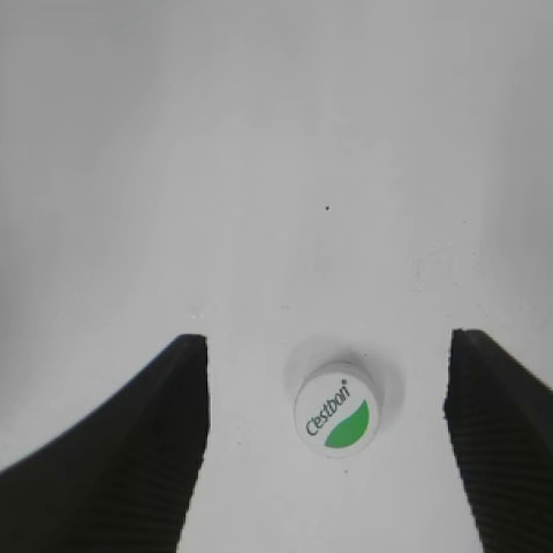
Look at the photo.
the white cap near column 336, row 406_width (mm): 29
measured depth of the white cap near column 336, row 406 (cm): 19.7
